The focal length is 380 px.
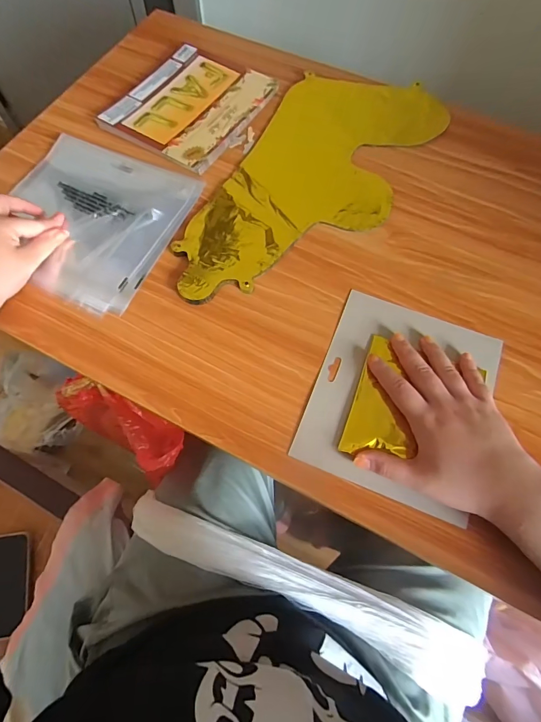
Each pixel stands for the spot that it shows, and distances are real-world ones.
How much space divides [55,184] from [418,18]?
3.022ft

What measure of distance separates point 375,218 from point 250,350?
22.1cm

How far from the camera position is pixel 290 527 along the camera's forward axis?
98.1 centimetres

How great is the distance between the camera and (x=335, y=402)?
1.194 ft

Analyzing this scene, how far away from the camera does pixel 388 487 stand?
330 mm

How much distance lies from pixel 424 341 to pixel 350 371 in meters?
0.082

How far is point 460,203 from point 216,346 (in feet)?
1.140

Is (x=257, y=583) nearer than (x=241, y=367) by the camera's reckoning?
No

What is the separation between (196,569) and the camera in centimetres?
48.2

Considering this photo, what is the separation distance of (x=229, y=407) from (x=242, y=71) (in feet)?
1.582

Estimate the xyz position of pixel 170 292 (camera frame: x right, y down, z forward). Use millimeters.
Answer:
(-110, -75, 412)

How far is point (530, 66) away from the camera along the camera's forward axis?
2.594 feet

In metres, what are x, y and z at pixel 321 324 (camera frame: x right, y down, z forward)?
(0.054, -0.038, 0.398)

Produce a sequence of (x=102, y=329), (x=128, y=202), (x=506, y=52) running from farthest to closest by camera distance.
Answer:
(x=506, y=52) → (x=128, y=202) → (x=102, y=329)

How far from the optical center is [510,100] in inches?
33.22

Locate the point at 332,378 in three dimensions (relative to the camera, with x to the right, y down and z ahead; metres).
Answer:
(0.061, 0.017, 0.374)

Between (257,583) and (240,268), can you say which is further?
(257,583)

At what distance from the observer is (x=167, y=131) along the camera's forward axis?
48.3 cm

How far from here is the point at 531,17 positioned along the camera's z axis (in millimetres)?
772

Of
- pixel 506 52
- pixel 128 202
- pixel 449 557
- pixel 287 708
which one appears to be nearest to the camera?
pixel 287 708

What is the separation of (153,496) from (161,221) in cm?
38.8

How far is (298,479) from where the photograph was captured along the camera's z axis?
0.340 metres

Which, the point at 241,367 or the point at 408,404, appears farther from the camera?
the point at 241,367
